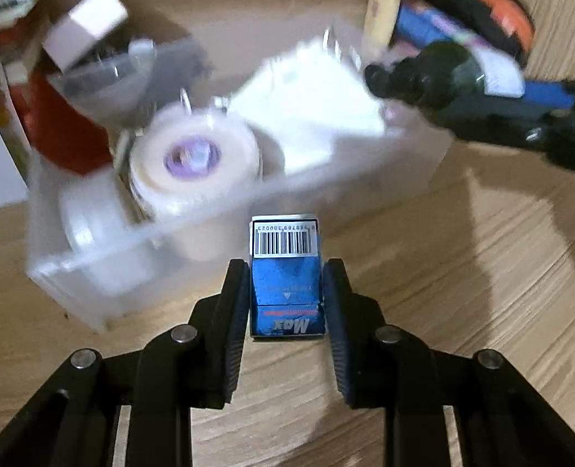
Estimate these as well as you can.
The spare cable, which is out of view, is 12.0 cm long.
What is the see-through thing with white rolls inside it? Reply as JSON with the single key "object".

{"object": "clear plastic bin"}

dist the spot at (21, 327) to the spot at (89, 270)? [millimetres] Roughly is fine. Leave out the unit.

99

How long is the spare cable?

12.0 cm long

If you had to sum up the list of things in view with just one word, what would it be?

Clutter

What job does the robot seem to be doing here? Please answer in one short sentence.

It seems to be picking up a small blue item with its gripper.

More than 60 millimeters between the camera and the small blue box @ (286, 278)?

yes

